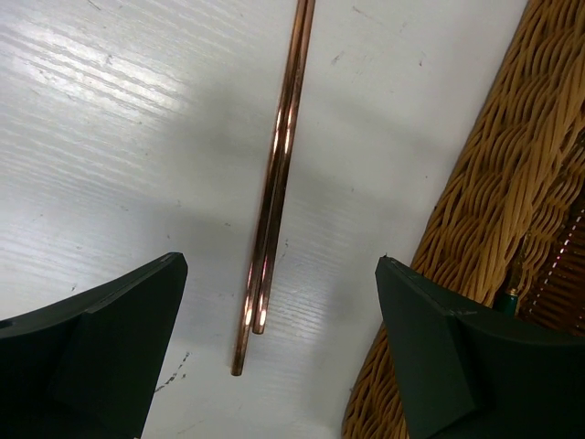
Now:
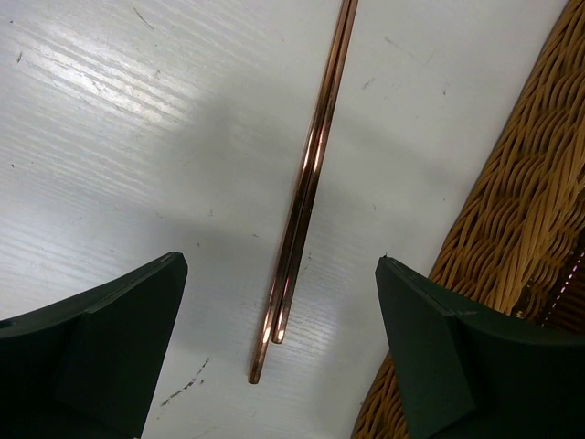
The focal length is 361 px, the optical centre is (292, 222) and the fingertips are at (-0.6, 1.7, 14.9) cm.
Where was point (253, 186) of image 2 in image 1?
[222, 172]
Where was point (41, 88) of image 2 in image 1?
out of view
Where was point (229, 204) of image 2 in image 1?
[198, 192]
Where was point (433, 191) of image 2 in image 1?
[414, 169]
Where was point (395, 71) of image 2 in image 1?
[366, 43]
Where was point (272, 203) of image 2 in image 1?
[242, 189]
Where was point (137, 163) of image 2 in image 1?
[95, 154]
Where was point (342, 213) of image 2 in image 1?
[319, 197]
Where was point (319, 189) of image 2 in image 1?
[291, 174]
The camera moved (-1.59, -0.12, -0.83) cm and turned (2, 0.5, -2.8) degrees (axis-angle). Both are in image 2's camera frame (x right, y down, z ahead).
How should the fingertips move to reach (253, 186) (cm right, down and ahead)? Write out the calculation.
Same point in image 1: (222, 172)
Lens distortion: small
With the camera's turn undone = (222, 172) rotated by (-2, -0.5, 2.8) degrees = (221, 181)
Parallax in x = 221 - 253 = -32 px
Pixels from centre = 221 - 292 = -71 px
Depth = (focal length * move right - pixels from centre * move ahead) / parallax = (361 * (-1.59) - (-71) * (-0.83)) / (-32) = (-573.99 - 58.93) / (-32) = -632.92 / (-32) = 19.8 cm
Right of the camera = (x - centre x) * depth / focal length = (253 - 292) * 19.8 / 361 = -2.1 cm
Down from the camera = (y - centre y) * depth / focal length = (186 - 222) * 19.8 / 361 = -2.0 cm
From the fingertips = (right, down, depth) - fingertips = (-2.1, -2.0, 19.8) - (-0.6, 1.7, 14.9) = (-1.5, -3.7, 4.9) cm
If I closed now, would that point be between the fingertips? no
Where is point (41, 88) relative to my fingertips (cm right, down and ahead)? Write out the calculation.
Same point in image 1: out of view, so can't triangulate
Estimated depth ≈ 16.0 cm
Right of the camera ≈ -11.3 cm
Down from the camera ≈ -6.1 cm
From the fingertips = (right, down, depth) - fingertips = (-11.3, -6.1, 16.0) - (-0.6, 1.7, 14.9) = (-10.7, -7.8, 1.1) cm
If I closed now, would that point be between the fingertips? no
